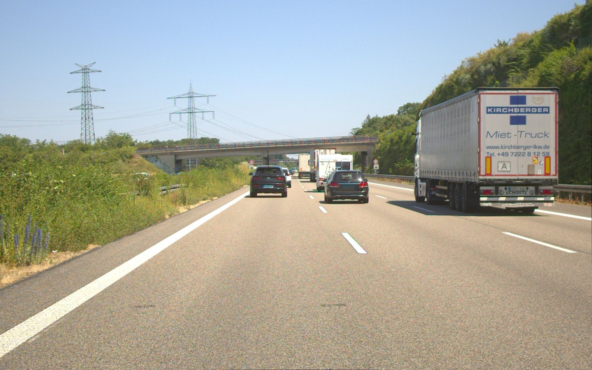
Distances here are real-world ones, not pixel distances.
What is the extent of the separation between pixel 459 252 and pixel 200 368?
11.8 m

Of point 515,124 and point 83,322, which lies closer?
point 83,322

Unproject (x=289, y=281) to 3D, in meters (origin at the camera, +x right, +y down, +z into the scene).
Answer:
(-0.07, 1.35, 14.32)

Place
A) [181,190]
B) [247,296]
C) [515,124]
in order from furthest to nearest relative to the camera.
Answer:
[181,190], [515,124], [247,296]

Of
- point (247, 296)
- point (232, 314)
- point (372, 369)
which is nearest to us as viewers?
point (372, 369)

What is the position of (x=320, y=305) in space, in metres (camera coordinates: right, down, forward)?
(0.30, 1.39, 11.89)

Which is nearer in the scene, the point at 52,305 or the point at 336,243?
the point at 52,305

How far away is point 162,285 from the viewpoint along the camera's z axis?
45.5 ft

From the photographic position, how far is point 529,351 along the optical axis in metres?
8.90

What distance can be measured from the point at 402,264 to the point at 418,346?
788 cm

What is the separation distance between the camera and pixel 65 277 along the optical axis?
1477 centimetres

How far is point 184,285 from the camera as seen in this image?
13.9 m

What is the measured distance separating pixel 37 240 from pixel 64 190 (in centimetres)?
409

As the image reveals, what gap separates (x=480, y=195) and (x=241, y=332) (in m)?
26.2

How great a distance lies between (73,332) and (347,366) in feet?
9.75

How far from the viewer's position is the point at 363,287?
1364 centimetres

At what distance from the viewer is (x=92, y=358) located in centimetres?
853

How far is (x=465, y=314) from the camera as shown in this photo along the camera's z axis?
36.9 feet

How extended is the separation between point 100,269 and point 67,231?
383 cm

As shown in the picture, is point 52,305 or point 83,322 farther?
point 52,305

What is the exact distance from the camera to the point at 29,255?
16.7 meters

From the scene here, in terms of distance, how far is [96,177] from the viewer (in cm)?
2605

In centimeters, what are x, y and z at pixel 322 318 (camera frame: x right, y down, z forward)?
(29, 140, 1088)
